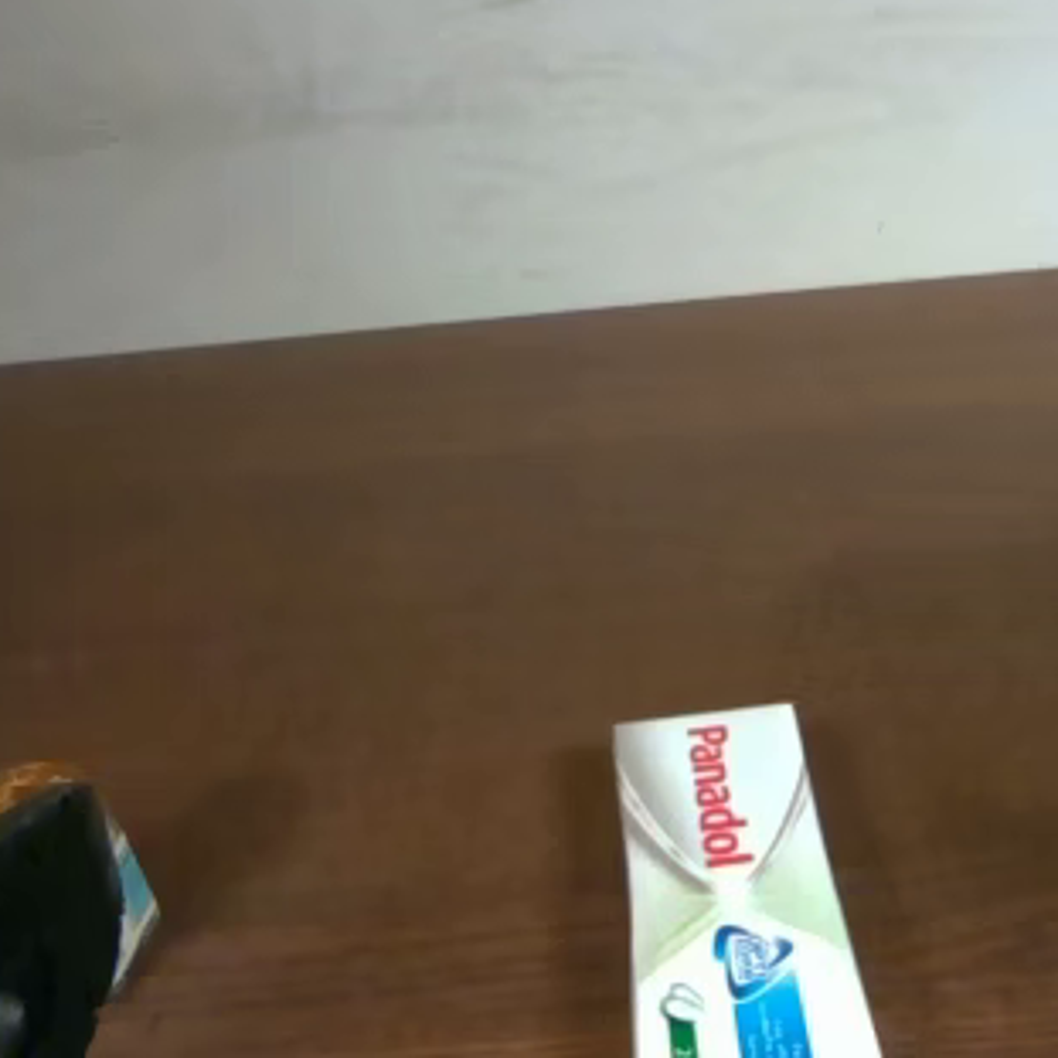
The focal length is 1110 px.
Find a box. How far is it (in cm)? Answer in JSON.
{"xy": [743, 950], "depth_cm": 23.9}
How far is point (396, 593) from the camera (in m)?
0.404
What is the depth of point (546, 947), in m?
0.275
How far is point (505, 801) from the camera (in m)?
0.316
